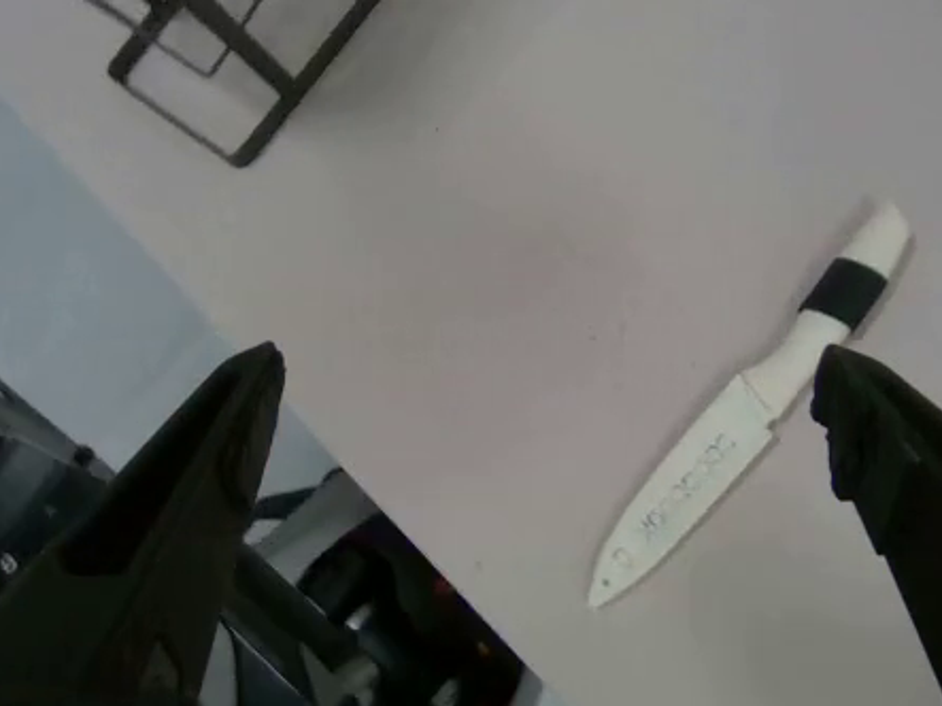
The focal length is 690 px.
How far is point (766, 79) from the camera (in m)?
0.29
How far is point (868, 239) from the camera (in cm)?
26.8
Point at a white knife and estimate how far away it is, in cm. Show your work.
Position in the image: (728, 436)
Opposite edges: (589, 599), (907, 227)
Size in the image = √((907 − 589)² + (599 − 227)²) = 489 px
True size ≈ 19.5 cm
Distance from the camera = focal length × true size ÷ size in the image = 690 × 19.5 ÷ 489 = 27.5 cm
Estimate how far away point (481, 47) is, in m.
0.33
